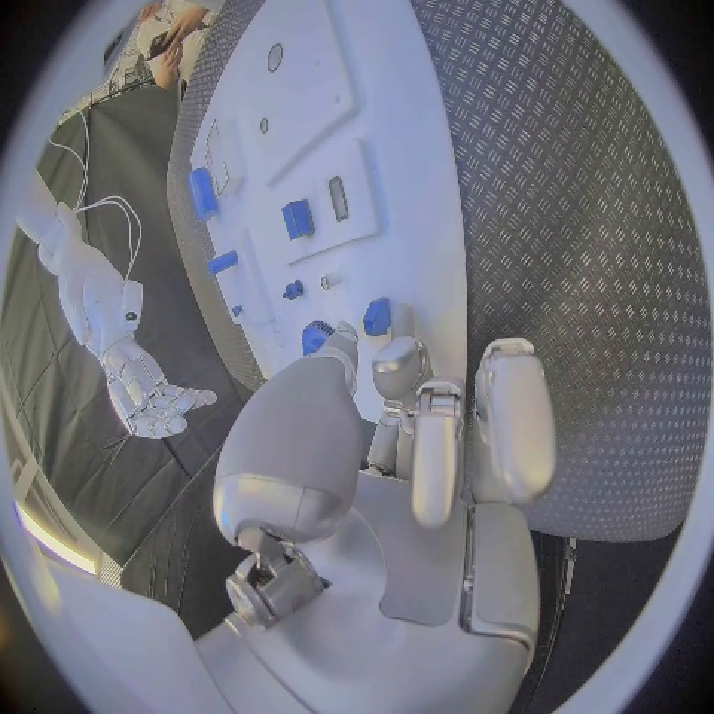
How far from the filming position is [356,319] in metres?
0.174

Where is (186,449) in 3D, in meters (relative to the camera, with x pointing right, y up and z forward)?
(-1.003, -0.423, 0.866)

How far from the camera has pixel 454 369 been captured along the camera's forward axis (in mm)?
140

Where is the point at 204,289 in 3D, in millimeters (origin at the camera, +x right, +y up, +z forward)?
(-406, 145, 423)

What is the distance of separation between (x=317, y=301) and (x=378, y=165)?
11.5 cm

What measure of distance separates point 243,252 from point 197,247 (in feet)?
0.938

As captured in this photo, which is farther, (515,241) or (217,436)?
(217,436)

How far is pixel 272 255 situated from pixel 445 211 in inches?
6.99

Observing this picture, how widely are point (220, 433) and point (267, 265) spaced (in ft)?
4.060

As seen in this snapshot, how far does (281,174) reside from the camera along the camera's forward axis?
5.53 inches

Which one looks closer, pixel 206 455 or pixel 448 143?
pixel 448 143

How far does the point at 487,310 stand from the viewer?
0.373 feet

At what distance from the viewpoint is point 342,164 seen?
0.358ft

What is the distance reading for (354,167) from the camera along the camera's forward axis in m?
0.106

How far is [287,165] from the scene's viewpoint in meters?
0.131

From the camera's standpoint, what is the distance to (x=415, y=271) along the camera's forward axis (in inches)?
4.95

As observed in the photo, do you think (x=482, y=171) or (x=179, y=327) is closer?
(x=482, y=171)

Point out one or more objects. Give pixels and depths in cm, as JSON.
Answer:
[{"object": "board", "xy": [424, 179], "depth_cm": 9.6}, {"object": "small blue peg", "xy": [377, 313], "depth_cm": 14.0}]
